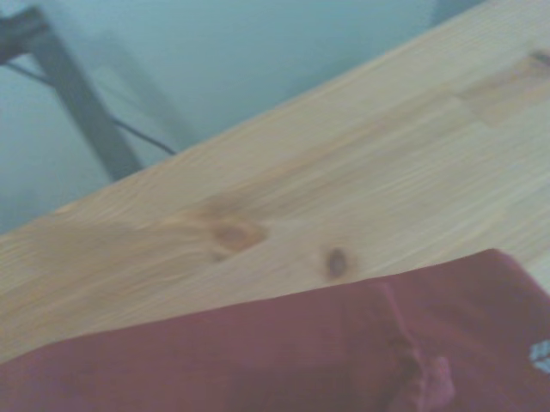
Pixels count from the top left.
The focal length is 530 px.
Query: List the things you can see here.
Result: Red fabric, wooden surface, grey bar, thin dark cable
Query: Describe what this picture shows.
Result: A dark red piece of fabric lies on a light wooden surface with knots, with a grey bar and a thin dark cable against a pale bluish background.
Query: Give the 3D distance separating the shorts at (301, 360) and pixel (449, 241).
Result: Approximately 97 mm
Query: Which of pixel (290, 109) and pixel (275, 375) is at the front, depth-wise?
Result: Pixel (275, 375)
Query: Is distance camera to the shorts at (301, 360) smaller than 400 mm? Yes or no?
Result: Yes
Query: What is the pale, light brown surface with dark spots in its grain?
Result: It is a wooden surface, like a tabletop, with knots in it.
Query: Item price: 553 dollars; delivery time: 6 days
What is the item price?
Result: 553 dollars
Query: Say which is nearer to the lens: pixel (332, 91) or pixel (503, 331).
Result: Pixel (503, 331)
